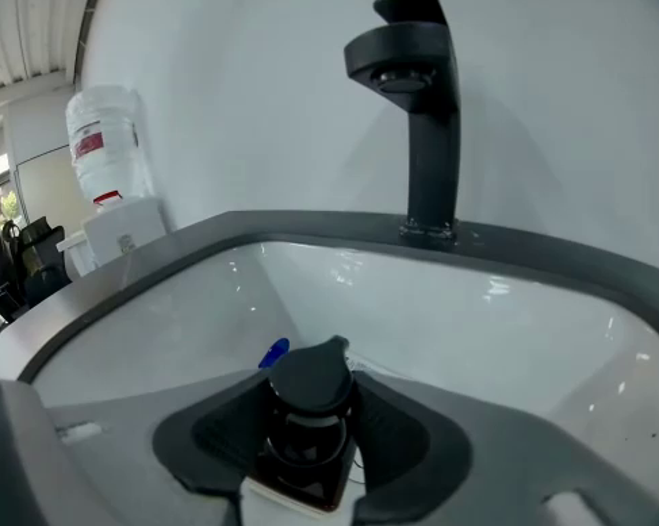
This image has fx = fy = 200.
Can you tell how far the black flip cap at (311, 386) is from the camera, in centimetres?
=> ~8.4 centimetres
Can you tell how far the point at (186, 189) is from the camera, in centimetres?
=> ~47.6 centimetres
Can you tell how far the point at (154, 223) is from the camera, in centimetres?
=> ~58.9 centimetres
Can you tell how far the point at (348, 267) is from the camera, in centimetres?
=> ~18.7 centimetres
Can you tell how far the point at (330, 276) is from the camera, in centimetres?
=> ~19.7 centimetres
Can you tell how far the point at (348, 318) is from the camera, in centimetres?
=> ~18.9 centimetres
